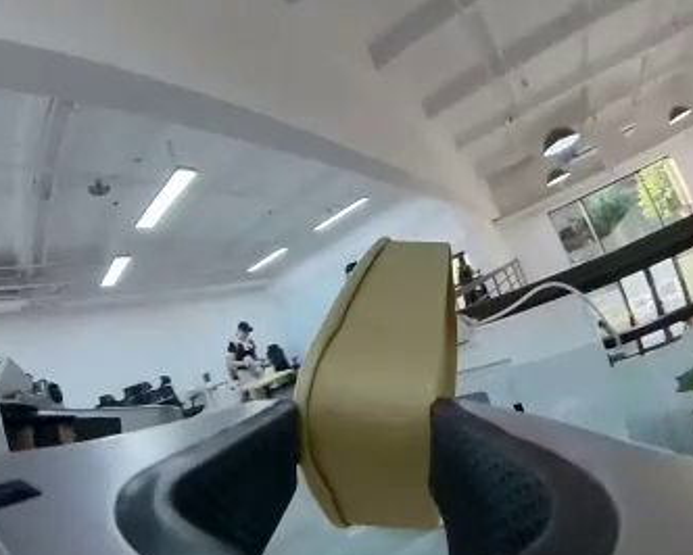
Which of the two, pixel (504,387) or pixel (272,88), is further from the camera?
pixel (272,88)
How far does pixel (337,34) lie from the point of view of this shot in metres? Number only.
2.66
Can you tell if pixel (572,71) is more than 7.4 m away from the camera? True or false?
false
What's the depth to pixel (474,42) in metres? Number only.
3.18
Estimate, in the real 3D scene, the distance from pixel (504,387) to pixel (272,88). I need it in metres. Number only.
1.82
